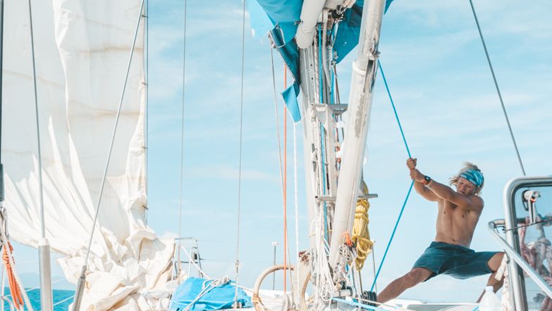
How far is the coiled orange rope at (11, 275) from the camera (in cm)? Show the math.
Edges: (5, 244), (19, 309)
True size: about 33.5 cm
Apparent size = sqrt((19 - 5)^2 + (309 - 244)^2) = 66 px
Focal length: about 600 px
Depth = focal length * true size / apparent size = 600 * 33.5 / 66 = 304.5 cm
